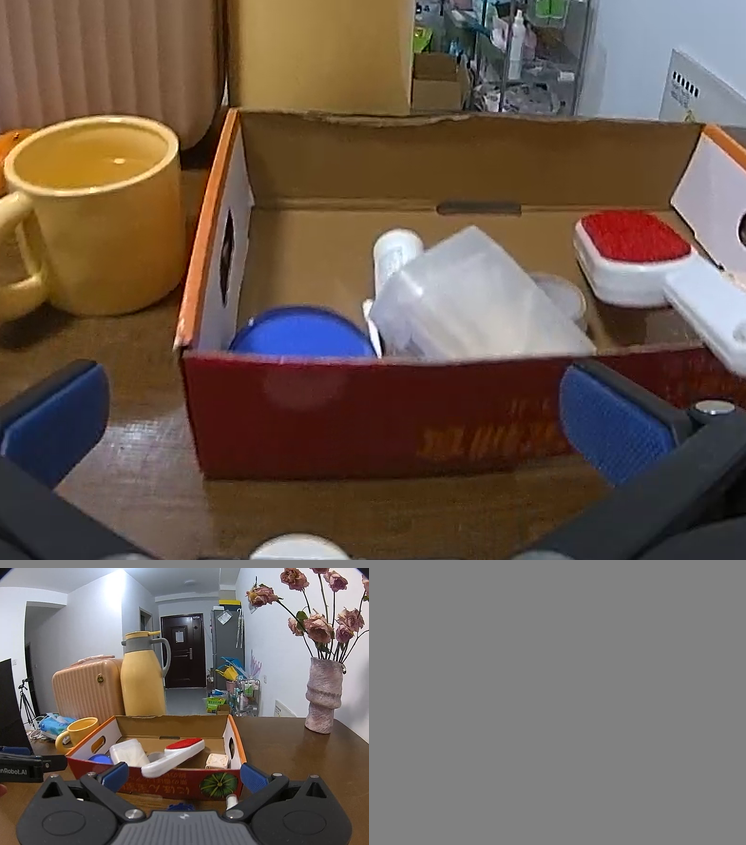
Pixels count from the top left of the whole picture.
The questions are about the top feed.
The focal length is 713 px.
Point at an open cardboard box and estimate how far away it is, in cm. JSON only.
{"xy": [209, 242], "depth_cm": 30.3}
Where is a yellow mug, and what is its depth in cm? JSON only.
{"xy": [98, 214], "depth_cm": 33.1}
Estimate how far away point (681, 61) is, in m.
1.44
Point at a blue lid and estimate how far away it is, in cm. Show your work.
Location: (302, 333)
Edge pixels: (239, 330), (365, 334)
Size in the image = sqrt((365 - 239)**2 + (334 - 330)**2) = 126 px
Real size ~ 5.5 cm
Depth = focal length * real size / size in the image = 713 * 5.5 / 126 = 31.1 cm
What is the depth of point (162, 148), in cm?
38.5
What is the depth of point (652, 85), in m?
1.62
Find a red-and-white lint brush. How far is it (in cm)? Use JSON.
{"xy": [635, 261], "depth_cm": 31.3}
